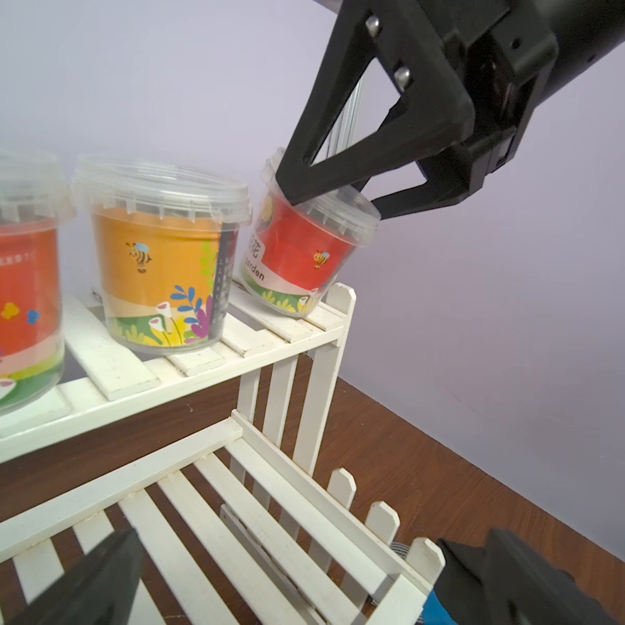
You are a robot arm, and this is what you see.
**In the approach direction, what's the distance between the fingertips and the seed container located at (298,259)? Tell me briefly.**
11.8 cm from the fingertips.

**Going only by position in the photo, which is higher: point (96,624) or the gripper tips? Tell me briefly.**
In the photo, the gripper tips appear higher than point (96,624).

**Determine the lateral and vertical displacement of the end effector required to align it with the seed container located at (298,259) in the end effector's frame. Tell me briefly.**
0.1 cm left and 4.0 cm up in the tool frame.

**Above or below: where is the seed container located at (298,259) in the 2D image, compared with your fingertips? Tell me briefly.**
In the 2D image, the seed container located at (298,259) is above the fingertips.

